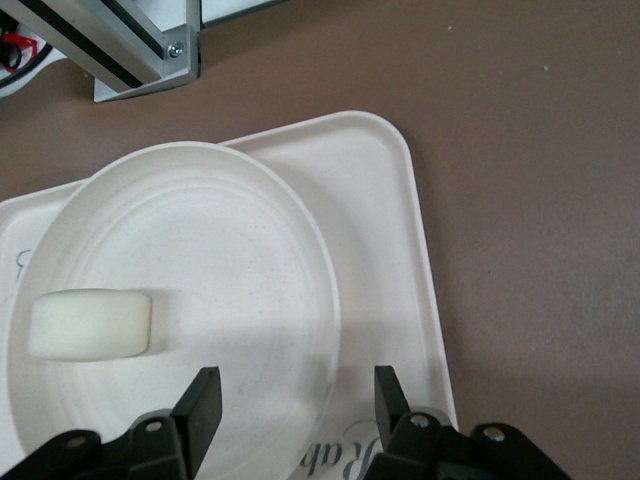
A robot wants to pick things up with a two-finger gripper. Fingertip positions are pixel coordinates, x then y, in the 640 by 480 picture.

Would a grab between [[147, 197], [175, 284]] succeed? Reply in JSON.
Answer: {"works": false, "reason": "misses"}

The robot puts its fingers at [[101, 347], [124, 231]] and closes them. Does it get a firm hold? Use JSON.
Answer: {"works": false, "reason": "finger_hits_object"}

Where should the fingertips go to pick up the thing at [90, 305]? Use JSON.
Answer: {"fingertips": [[96, 380], [110, 274]]}

